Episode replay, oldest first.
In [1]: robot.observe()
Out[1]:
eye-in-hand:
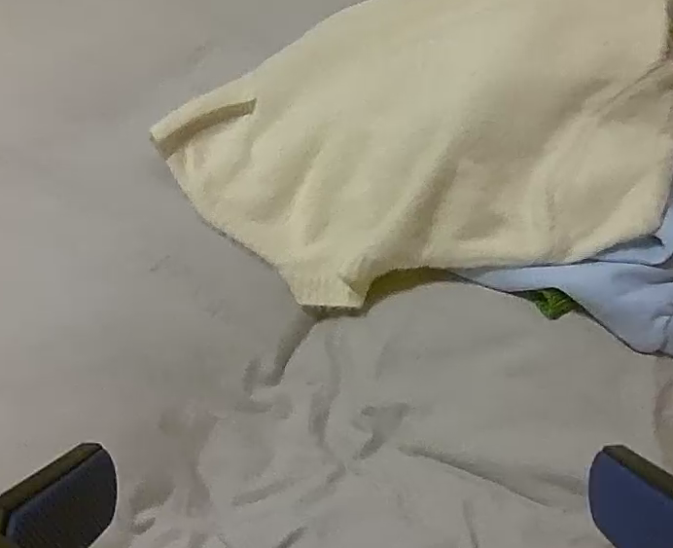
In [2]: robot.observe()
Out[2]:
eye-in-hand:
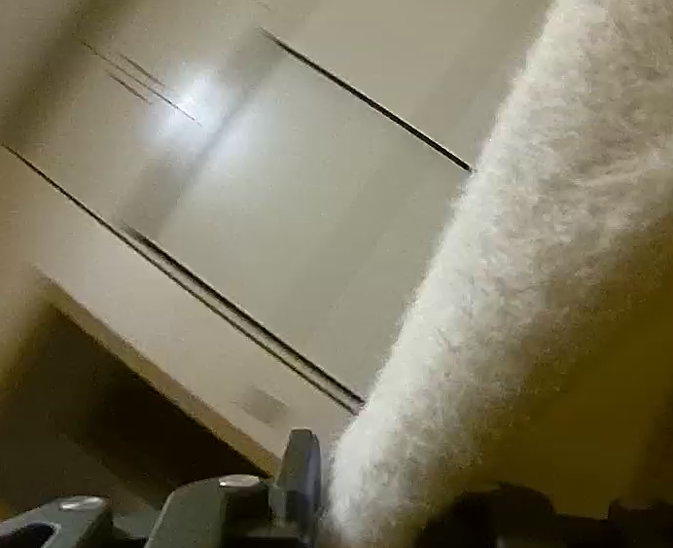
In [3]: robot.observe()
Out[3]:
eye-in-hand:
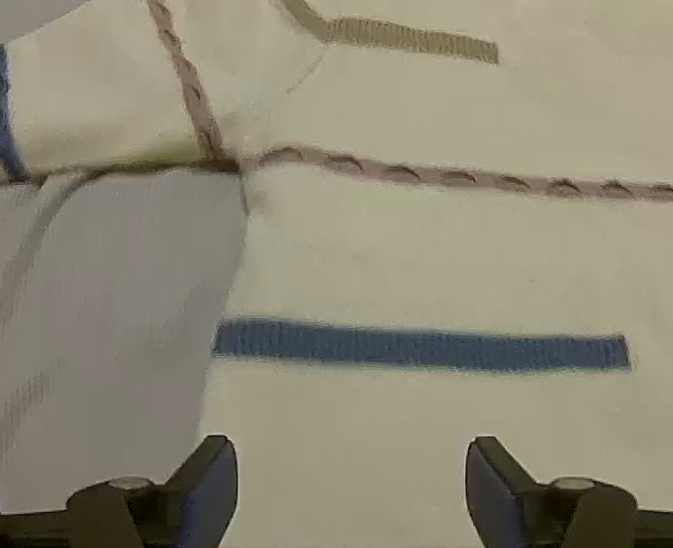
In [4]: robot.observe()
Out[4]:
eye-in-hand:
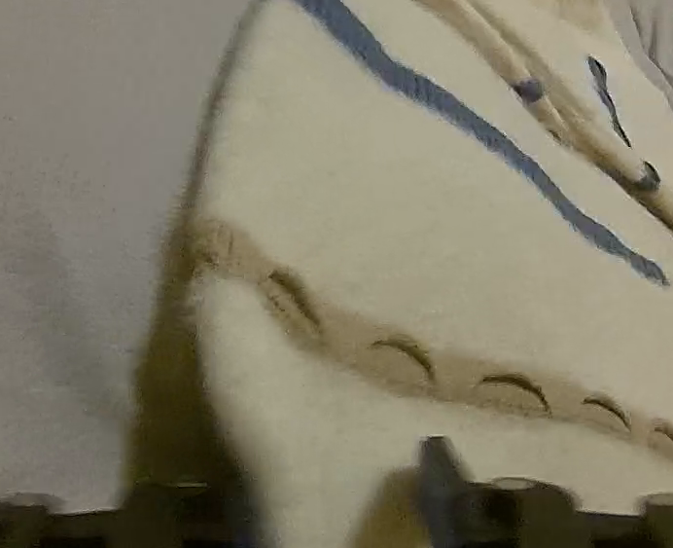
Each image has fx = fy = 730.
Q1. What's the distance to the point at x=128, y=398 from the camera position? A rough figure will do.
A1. 5 inches

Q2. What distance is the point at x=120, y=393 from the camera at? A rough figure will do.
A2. 5 inches

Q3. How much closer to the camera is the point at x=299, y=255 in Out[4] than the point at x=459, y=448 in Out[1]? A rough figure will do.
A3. 14 inches

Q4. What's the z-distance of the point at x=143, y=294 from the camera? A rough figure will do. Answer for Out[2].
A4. 84 inches

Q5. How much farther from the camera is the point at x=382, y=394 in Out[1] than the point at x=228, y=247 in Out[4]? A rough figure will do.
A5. 15 inches

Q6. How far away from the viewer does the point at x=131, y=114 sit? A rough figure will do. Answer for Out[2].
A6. 85 inches

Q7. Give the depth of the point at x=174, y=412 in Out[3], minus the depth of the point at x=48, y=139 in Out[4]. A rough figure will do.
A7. 8 inches

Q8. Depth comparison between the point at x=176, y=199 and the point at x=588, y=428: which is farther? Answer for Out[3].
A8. the point at x=176, y=199

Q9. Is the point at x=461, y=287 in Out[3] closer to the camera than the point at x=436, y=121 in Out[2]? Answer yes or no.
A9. yes

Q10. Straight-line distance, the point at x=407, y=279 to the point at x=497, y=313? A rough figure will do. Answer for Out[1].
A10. 3 inches

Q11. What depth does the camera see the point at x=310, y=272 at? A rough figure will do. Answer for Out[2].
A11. 82 inches

